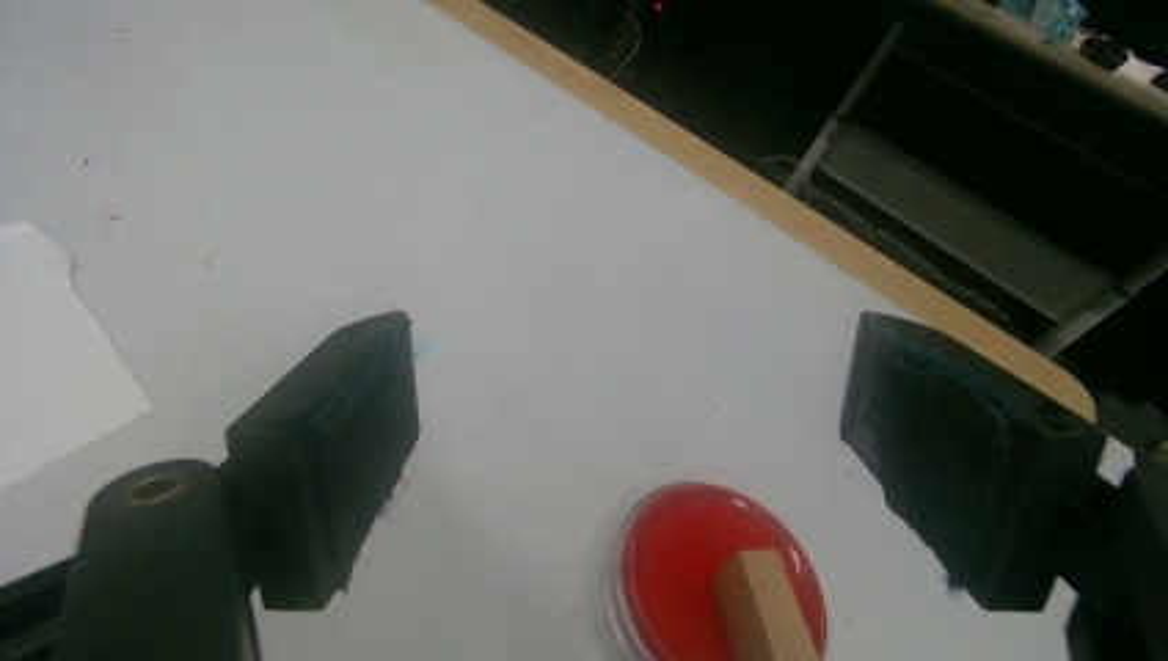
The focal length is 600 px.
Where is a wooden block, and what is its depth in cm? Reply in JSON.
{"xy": [764, 626], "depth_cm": 17.4}
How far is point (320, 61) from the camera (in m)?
0.383
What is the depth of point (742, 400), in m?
0.292
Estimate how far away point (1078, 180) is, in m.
1.285
